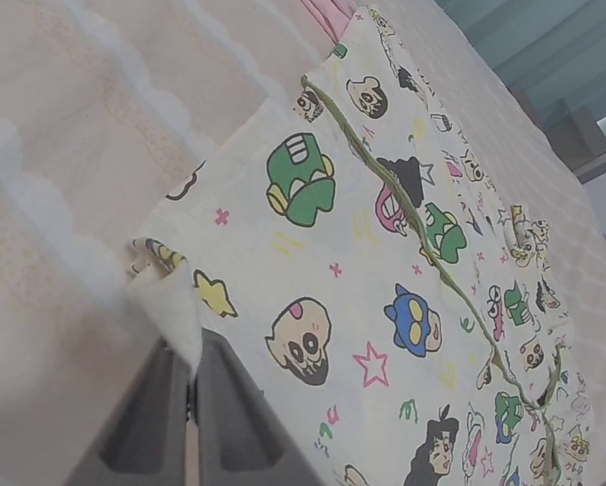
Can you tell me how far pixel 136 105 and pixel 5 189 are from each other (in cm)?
6.9

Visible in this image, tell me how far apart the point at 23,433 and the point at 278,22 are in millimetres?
286

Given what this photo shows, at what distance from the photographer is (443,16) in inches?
36.49

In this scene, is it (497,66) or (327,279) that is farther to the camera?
(497,66)

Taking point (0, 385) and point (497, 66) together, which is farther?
point (497, 66)

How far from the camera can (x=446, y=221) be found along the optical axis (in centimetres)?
29.1

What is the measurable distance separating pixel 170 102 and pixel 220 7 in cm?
10.6

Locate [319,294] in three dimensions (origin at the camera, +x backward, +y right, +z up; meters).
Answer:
(-0.179, 0.008, -0.025)

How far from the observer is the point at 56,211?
9.9 centimetres

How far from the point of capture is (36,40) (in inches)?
4.00

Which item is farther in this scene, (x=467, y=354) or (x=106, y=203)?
(x=467, y=354)

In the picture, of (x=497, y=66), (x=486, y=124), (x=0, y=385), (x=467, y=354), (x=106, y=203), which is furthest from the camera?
(x=497, y=66)

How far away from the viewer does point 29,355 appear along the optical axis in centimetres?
8.4

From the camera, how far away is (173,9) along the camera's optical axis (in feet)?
0.544

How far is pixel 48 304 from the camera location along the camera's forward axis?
0.300 feet

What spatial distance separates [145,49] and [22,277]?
123mm

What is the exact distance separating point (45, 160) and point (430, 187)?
27.6 cm

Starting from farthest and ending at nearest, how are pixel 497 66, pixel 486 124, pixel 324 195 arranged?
pixel 497 66
pixel 486 124
pixel 324 195

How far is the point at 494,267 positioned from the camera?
14.62 inches

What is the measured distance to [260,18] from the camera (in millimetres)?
226

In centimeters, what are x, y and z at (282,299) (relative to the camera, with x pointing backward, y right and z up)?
(-16.1, -0.9, -2.5)

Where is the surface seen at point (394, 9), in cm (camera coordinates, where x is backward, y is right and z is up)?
(-51.6, 17.4, 36.7)

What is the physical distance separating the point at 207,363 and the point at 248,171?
3.94 inches
